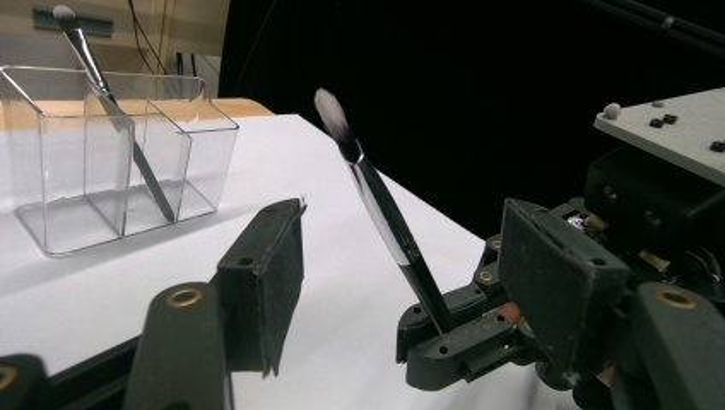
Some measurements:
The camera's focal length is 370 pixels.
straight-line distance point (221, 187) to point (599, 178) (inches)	10.9
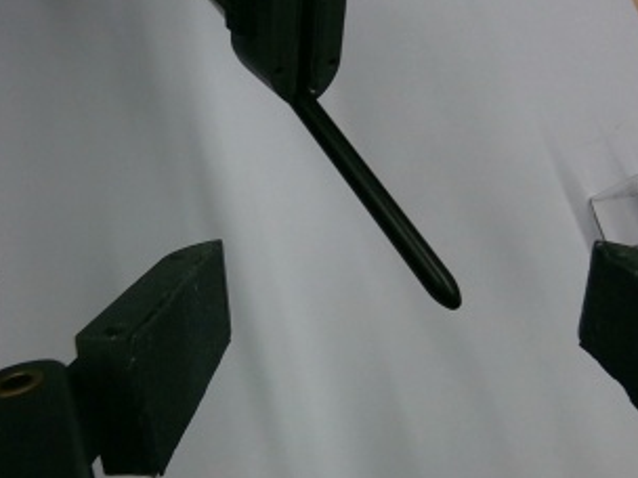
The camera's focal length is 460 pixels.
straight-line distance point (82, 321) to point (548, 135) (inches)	12.1
